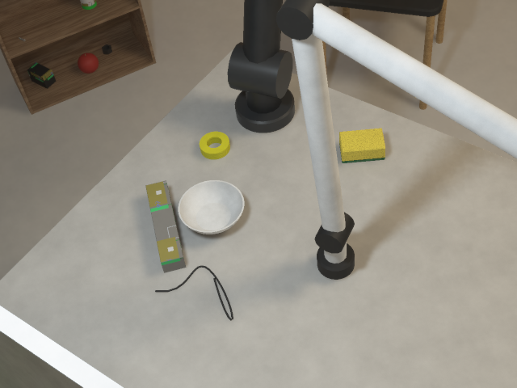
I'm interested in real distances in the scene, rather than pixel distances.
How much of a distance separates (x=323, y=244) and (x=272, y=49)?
43.8 centimetres

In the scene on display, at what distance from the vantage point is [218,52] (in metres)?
3.334

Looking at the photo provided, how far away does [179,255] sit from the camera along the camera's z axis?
1509 millimetres

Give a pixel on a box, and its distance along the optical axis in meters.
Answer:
(165, 227), 1.555 meters

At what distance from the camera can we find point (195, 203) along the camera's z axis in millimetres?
1616

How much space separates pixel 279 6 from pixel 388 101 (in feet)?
5.067

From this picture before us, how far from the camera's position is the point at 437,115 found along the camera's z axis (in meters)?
2.994

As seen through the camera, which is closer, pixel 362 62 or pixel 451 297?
pixel 362 62

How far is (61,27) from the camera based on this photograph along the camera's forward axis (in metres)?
3.060

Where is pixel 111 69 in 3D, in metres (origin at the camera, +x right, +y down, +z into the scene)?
(-0.601, -0.506, 3.309)

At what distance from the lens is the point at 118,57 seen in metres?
3.353

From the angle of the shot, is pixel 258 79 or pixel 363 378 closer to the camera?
pixel 363 378

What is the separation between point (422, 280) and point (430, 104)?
543 millimetres

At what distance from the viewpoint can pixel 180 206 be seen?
1.584m

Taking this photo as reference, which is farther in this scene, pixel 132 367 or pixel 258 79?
pixel 258 79

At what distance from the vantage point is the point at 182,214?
1.578 metres

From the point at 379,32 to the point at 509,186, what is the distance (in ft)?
6.062

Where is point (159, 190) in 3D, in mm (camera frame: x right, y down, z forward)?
(-197, -7, 1616)
